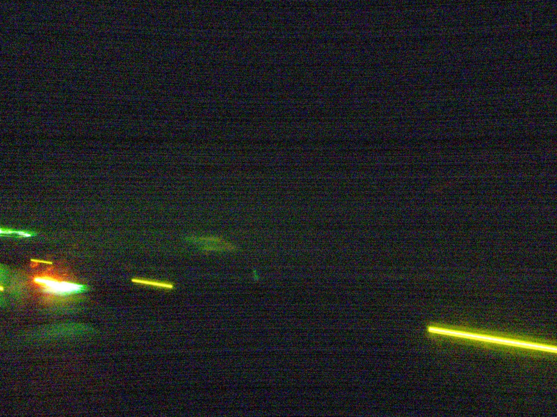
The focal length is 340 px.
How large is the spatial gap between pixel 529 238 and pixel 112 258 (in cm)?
365

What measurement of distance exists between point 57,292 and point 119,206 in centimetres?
165

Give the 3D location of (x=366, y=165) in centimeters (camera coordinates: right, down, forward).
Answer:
(56, -26, 213)

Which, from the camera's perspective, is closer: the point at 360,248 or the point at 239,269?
the point at 360,248

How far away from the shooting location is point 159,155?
3342 millimetres

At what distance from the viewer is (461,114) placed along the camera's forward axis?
1.84 m

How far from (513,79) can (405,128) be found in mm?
571

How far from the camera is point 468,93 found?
6.02ft

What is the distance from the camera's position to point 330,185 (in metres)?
2.29

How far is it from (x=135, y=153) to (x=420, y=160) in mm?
2808

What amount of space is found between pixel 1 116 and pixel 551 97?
7.03 m

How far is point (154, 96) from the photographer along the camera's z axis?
3.43 metres

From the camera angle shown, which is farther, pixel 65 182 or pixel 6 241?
pixel 6 241

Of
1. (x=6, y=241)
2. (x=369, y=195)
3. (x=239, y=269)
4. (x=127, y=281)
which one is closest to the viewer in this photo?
(x=369, y=195)

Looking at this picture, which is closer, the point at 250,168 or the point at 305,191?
the point at 305,191

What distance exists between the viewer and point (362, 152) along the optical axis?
217 centimetres

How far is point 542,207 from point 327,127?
4.31 ft

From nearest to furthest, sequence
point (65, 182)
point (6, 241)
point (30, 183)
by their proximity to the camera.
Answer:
point (65, 182), point (30, 183), point (6, 241)

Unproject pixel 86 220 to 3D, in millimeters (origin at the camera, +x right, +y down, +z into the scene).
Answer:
(-2209, 140, 4103)

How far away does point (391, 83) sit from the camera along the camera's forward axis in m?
2.03

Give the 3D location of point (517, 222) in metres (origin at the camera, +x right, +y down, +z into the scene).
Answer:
(1.23, 0.07, 1.67)

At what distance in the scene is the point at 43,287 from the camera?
4753 millimetres

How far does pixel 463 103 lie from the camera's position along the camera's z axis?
6.07 feet
